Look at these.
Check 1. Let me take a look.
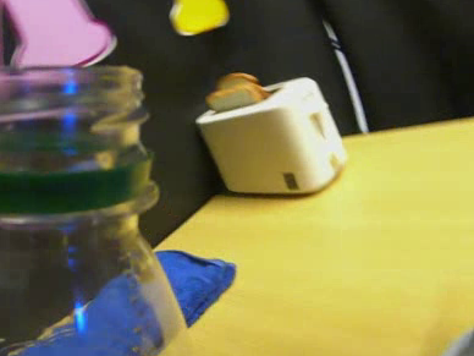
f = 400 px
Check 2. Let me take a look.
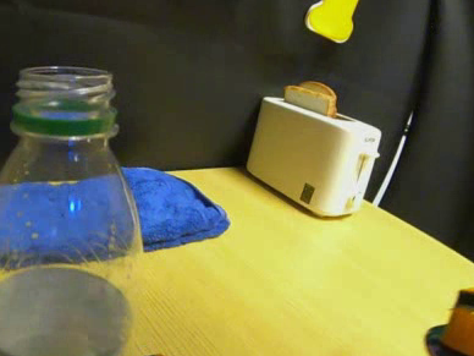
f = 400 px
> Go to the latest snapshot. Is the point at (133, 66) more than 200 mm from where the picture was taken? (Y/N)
Y.
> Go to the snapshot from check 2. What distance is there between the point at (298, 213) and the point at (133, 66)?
Approx. 338 mm.
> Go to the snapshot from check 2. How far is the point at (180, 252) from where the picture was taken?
Approx. 397 mm.
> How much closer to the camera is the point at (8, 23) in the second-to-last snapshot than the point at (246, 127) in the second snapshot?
308 mm.
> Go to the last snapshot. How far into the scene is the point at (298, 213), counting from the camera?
Approx. 600 mm.
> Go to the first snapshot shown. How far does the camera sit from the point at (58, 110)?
Approx. 65 mm.
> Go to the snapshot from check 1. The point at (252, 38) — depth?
Approx. 654 mm.
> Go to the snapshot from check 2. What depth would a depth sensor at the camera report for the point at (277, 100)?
Approx. 649 mm.
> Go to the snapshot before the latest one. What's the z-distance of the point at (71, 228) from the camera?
Approx. 68 mm.
